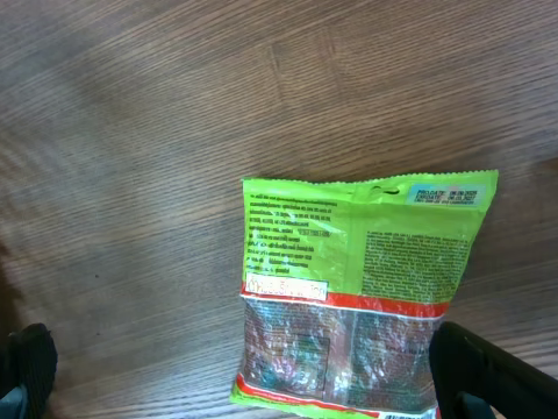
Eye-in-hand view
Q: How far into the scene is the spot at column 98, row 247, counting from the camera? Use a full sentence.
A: As far as I can tell, the spot at column 98, row 247 is 263 millimetres from the camera.
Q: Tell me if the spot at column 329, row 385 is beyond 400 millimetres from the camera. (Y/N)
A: N
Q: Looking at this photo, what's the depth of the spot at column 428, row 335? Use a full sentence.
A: The distance from the camera to the spot at column 428, row 335 comes out to 228 millimetres.
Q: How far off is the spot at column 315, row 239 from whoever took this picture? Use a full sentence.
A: The spot at column 315, row 239 is at a depth of 227 millimetres.
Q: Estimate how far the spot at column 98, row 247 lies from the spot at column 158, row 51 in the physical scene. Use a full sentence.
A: The actual distance between the spot at column 158, row 51 and the spot at column 98, row 247 is close to 143 millimetres.
